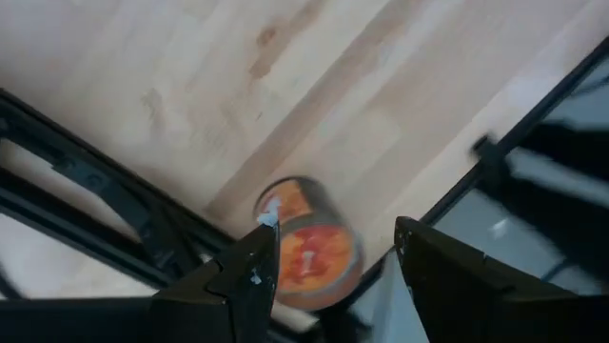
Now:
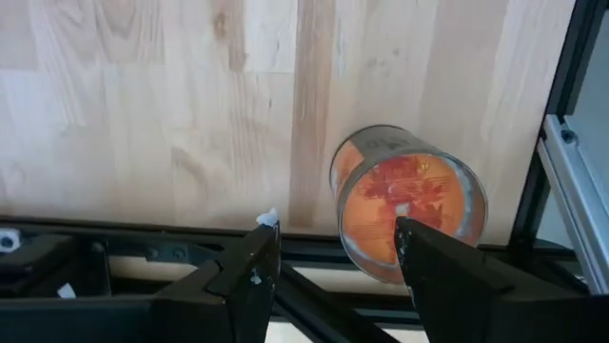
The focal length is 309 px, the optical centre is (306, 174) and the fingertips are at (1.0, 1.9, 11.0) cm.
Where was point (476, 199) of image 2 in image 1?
[352, 270]
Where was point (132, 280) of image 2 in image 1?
[7, 172]
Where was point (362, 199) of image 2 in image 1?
[291, 235]
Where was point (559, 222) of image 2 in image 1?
[371, 303]
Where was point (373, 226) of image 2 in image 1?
[287, 257]
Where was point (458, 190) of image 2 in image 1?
[347, 260]
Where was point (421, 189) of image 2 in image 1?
[327, 248]
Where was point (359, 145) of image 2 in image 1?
[306, 194]
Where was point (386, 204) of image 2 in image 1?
[301, 246]
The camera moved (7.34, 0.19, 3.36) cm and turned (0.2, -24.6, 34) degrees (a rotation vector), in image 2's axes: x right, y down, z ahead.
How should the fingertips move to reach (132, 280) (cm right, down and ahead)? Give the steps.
In image 1: (7, 172)
Lens distortion: small
Corrected for the turn = (7, 172) rotated by (-0.2, 24.6, -34) degrees = (227, 270)
Parallax in x = 227 - 132 = 95 px
Pixels from centre = 227 - 306 = -79 px
Depth = (focal length · move right - pixels from centre · move ahead) / parallax = (309 · 7.34 - (-79) · 3.36) / 95 = (2268.06 - (-265.44)) / 95 = 2533.5 / 95 = 26.7 cm
Right of the camera ≈ -15.2 cm
Down from the camera ≈ 9.3 cm
Offset = (right, down, depth) - fingertips = (-15.2, 9.3, 26.7) - (1.0, 1.9, 11.0) = (-16.2, 7.4, 15.7) cm
Is that point where the fingertips would close? no
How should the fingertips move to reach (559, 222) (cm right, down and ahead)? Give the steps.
In image 1: (371, 303)
Lens distortion: small
Corrected for the turn = (371, 303) rotated by (-0.2, 24.6, -34) degrees = (614, 219)
Parallax in x = 614 - 559 = 55 px
Pixels from centre = 614 - 306 = 308 px
Depth = (focal length · move right - pixels from centre · move ahead) / parallax = (309 · 7.34 - 308 · 3.36) / 55 = (2268.06 - 1034.88) / 55 = 1233.18 / 55 = 22.4 cm
Right of the camera ≈ 18.5 cm
Down from the camera ≈ 3.5 cm
Offset = (right, down, depth) - fingertips = (18.5, 3.5, 22.4) - (1.0, 1.9, 11.0) = (17.5, 1.6, 11.4) cm
Is that point where the fingertips would close? no
